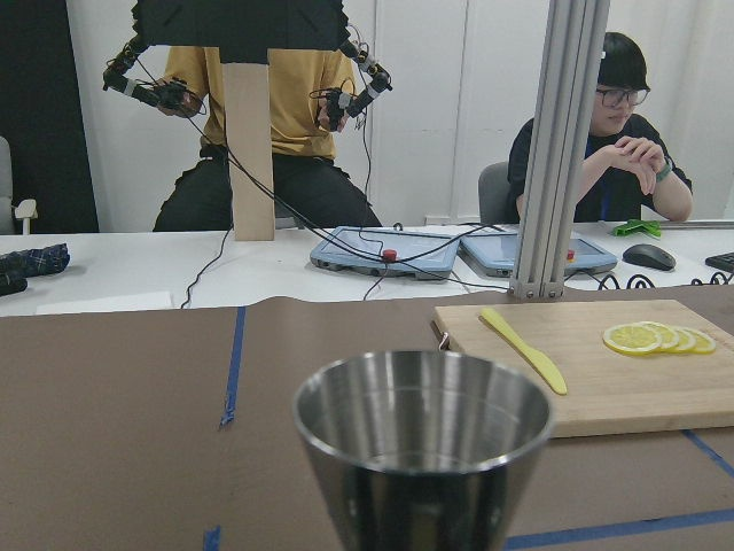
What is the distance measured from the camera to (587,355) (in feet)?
1.830

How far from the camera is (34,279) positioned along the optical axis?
3.356 feet

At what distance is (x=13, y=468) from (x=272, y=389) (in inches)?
8.47

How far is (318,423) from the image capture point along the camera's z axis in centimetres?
17.2

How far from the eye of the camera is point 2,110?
80.83 inches

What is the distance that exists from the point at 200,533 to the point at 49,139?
224.3 centimetres

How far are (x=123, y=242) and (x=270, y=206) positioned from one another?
353 millimetres

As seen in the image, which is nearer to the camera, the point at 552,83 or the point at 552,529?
the point at 552,529

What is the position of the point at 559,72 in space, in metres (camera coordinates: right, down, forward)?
(0.222, -0.239, 0.619)

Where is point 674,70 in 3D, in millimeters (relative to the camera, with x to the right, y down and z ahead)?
(1378, -932, 2381)

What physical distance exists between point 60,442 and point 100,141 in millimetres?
2164

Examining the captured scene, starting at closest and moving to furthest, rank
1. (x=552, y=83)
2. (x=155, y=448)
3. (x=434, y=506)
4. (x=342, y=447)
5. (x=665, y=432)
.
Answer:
1. (x=434, y=506)
2. (x=342, y=447)
3. (x=155, y=448)
4. (x=665, y=432)
5. (x=552, y=83)

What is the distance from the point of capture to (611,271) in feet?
3.731

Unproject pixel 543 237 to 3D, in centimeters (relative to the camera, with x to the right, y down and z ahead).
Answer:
(22.7, -5.4, 69.1)

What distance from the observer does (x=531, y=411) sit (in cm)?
16.2

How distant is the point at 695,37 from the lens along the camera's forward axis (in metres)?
2.307

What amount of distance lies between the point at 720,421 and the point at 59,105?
238.2cm

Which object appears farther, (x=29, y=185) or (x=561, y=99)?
(x=29, y=185)

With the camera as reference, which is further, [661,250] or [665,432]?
[661,250]

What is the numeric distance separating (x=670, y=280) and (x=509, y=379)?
42.88 inches

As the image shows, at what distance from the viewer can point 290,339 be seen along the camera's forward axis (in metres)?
0.613

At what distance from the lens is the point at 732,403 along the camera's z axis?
0.483m

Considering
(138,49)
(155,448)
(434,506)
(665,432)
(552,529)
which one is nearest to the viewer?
(434,506)
